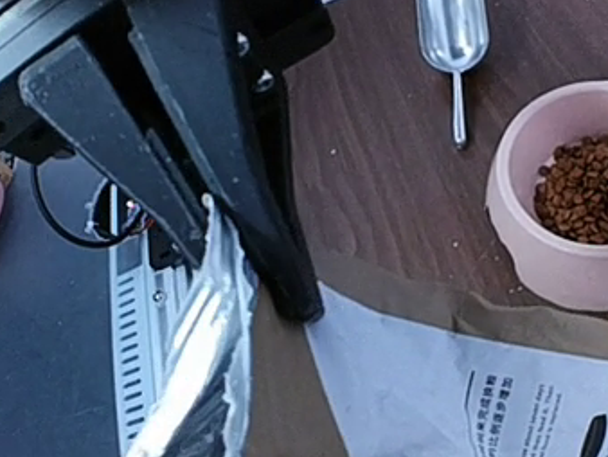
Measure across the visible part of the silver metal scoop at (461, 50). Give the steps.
Physical span ≈ 5.3 cm
Edge pixels: (422, 54), (487, 49)
Apparent span = sqrt((487 - 422)^2 + (54 - 49)^2) = 65 px
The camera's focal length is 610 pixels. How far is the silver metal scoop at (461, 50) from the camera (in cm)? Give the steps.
Depth = focal length * physical span / apparent span = 610 * 5.3 / 65 = 49.7 cm
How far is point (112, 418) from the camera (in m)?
0.46
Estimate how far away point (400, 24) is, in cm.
56.6
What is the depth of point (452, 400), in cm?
15.7
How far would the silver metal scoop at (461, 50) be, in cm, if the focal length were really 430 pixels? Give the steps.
Depth = focal length * physical span / apparent span = 430 * 5.3 / 65 = 35.1 cm
